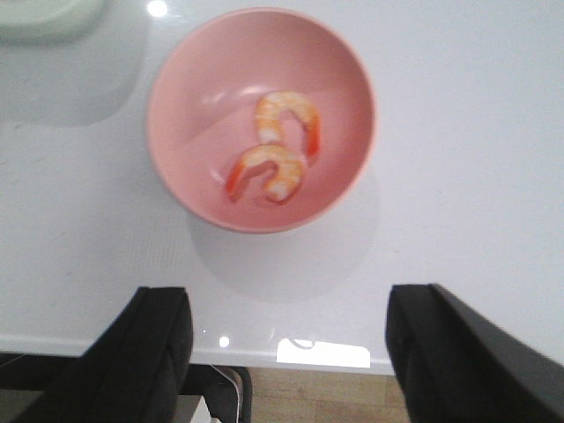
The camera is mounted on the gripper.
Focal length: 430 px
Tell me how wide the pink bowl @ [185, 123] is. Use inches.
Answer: 5.2 inches
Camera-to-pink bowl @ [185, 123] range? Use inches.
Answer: 11.1 inches
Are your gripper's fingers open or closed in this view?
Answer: They are open, with a wide gap between them.
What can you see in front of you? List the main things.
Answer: pink bowl, two shrimp-shaped pieces, white table, part of a pale dish, black cable, gripper fingers
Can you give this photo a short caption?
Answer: Toy shrimp in a pink bowl
